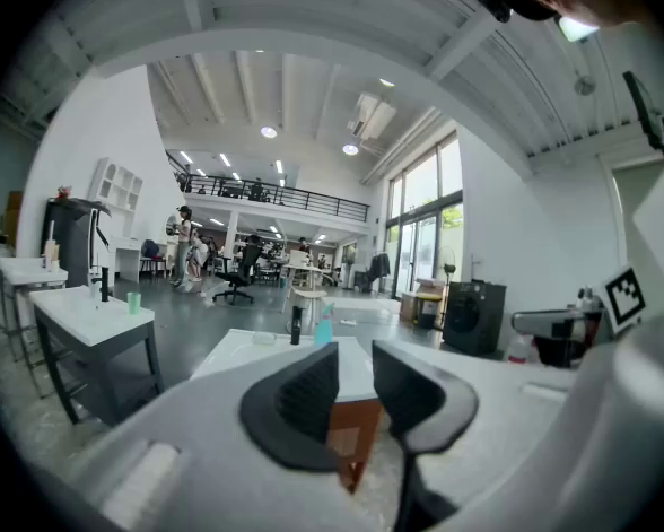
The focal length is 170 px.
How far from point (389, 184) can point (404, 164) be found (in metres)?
1.22

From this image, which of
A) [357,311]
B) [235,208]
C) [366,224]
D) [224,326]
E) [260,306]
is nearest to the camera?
[224,326]

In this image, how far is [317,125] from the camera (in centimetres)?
529.0

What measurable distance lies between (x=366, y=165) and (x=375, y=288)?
5.29m

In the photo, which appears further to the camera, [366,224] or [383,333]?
[366,224]

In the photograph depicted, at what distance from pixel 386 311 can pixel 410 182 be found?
13.506 ft

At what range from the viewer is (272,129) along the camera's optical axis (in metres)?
4.46

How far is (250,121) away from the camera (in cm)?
510.4

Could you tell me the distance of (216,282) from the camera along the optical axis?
3841 mm

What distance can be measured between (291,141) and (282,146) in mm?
416

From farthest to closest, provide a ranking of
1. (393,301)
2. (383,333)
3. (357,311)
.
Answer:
(393,301) > (357,311) > (383,333)

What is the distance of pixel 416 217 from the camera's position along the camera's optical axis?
4365 millimetres

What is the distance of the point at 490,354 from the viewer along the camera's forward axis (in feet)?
5.03

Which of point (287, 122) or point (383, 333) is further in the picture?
point (287, 122)

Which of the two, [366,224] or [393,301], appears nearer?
[393,301]

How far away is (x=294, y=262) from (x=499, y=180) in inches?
147.97

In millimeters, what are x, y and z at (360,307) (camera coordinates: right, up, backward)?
(620, -919, -3645)

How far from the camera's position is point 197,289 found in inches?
116.28

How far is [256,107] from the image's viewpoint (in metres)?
4.51

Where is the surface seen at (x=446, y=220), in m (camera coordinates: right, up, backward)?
(2.645, 1.035, -3.368)

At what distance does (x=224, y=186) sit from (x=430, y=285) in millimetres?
7743

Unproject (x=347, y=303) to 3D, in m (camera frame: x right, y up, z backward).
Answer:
(0.352, -0.881, -3.967)

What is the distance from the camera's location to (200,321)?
5.769ft
